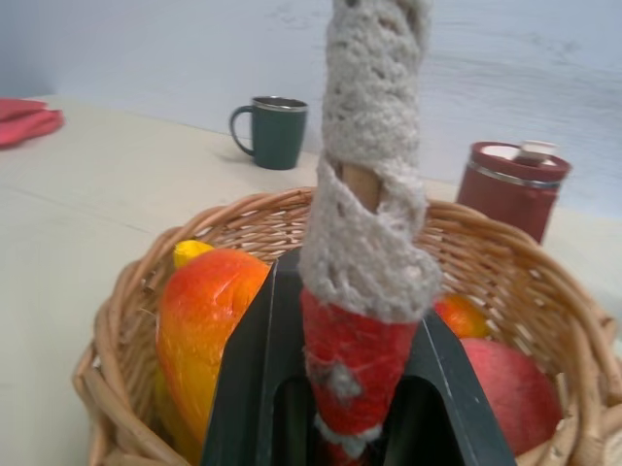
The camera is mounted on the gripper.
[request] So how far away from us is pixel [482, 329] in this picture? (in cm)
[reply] Seen from the camera, pixel [482, 329] lies at a depth of 21.9 centimetres.
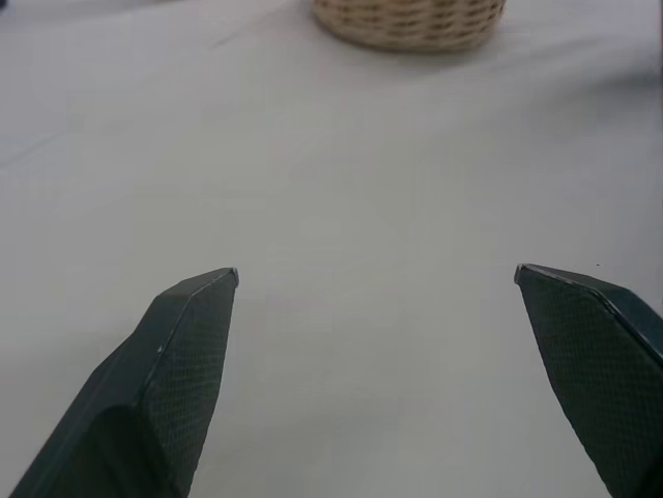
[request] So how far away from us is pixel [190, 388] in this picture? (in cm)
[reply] Seen from the camera, pixel [190, 388] lies at a depth of 7.0 centimetres.
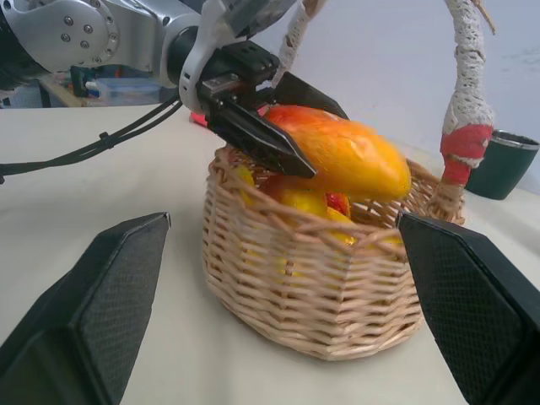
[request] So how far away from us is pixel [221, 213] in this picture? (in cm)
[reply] Seen from the camera, pixel [221, 213] lies at a depth of 20.8 centimetres.
